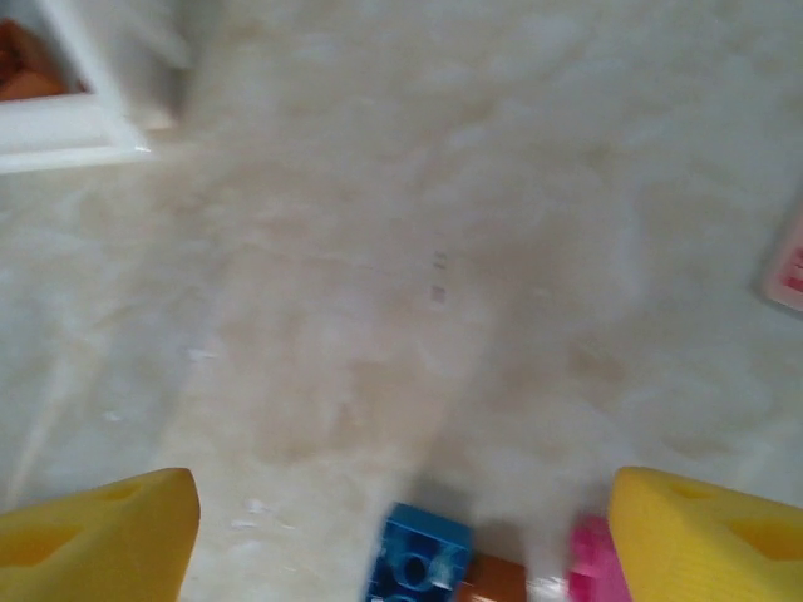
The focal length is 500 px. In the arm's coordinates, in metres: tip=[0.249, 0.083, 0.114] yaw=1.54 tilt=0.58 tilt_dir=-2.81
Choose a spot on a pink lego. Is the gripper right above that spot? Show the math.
Pink lego: pixel (590, 565)
Where the gripper would land: (463, 418)
Offset right in the image ≈ 0.045 m
Offset up in the image ≈ -0.047 m
Image right, in the arm's axes = (cos(yaw), sin(yaw)) = (cos(1.54), sin(1.54)) = (0.031, 1.000)
Image up, in the arm's axes = (-sin(yaw), cos(yaw)) = (-1.000, 0.031)
Move = offset right × image right + offset up × image up = 0.045 × (0.031, 1.000) + (-0.047) × (-1.000, 0.031) = (0.048, 0.044) m
New position = tip + move = (0.249, 0.083) + (0.048, 0.044) = (0.297, 0.127) m
Length of the move = √(0.048² + 0.044²) = 0.065 m
Lined up (within 0.02 m)? 0.065 ≥ 0.02, so no
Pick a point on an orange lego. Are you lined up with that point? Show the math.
Orange lego: pixel (496, 580)
Where the gripper would land: (463, 418)
Offset right in the image ≈ 0.013 m
Offset up in the image ≈ -0.056 m
Image right, in the arm's axes = (cos(yaw), sin(yaw)) = (cos(1.54), sin(1.54)) = (0.031, 1.000)
Image up, in the arm's axes = (-sin(yaw), cos(yaw)) = (-1.000, 0.031)
Move = offset right × image right + offset up × image up = 0.013 × (0.031, 1.000) + (-0.056) × (-1.000, 0.031) = (0.056, 0.011) m
New position = tip + move = (0.249, 0.083) + (0.056, 0.011) = (0.305, 0.094) m
Length of the move = √(0.056² + 0.011²) = 0.057 m
Lined up (within 0.02 m)? 0.057 ≥ 0.02, so no
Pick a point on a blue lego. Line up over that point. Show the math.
Blue lego: pixel (420, 565)
Where the gripper would land: (463, 418)
Offset right in the image ≈ -0.013 m
Offset up in the image ≈ -0.050 m
Image right, in the arm's axes = (cos(yaw), sin(yaw)) = (cos(1.54), sin(1.54)) = (0.031, 1.000)
Image up, in the arm's axes = (-sin(yaw), cos(yaw)) = (-1.000, 0.031)
Move = offset right × image right + offset up × image up = -0.013 × (0.031, 1.000) + (-0.050) × (-1.000, 0.031) = (0.050, -0.015) m
New position = tip + move = (0.249, 0.083) + (0.050, -0.015) = (0.299, 0.068) m
Length of the move = √(0.050² + (-0.015)²) = 0.052 m
Lined up to begin with (within 0.02 m)? 0.052 ≥ 0.02, so no
